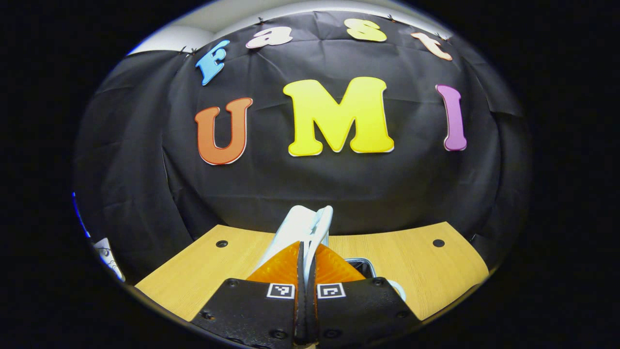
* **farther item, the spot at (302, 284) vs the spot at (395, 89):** the spot at (395, 89)
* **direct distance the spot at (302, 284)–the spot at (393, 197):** 47.0 cm
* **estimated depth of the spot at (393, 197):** 44.7 cm
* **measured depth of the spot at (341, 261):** 9.7 cm
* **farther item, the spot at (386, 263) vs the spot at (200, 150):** the spot at (200, 150)
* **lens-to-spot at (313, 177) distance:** 47.2 cm
